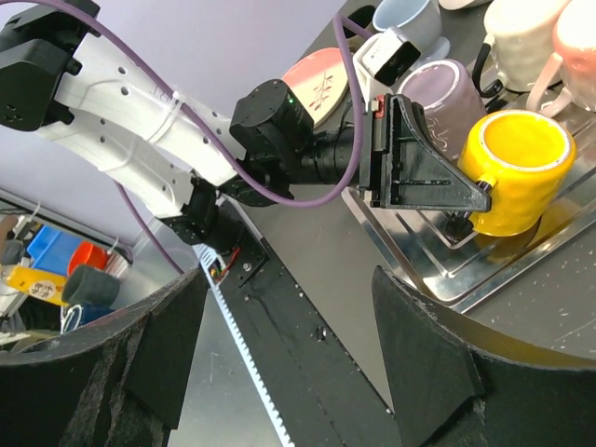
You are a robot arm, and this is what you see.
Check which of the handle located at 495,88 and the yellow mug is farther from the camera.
My answer is the handle.

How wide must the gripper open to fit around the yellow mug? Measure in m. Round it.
It measures about 0.08m.

